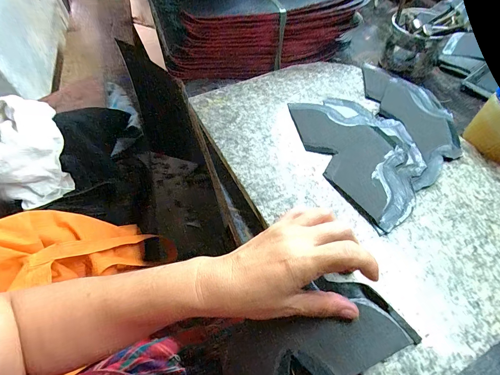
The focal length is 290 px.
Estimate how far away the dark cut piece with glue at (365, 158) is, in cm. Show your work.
Endpoints: (289, 103), (405, 219)
Physical size ≈ 19.5 cm
Apparent size = sqrt((405 - 289)^2 + (219 - 103)^2) = 164 px
Distance from the camera = focal length * physical size / apparent size = 290 * 19.5 / 164 = 34.5 cm
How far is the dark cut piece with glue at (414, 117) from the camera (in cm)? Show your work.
Endpoints: (365, 63), (429, 185)
Physical size ≈ 17.7 cm
Apparent size = sqrt((429 - 365)^2 + (185 - 63)^2) = 138 px
Distance from the camera = focal length * physical size / apparent size = 290 * 17.7 / 138 = 37.2 cm
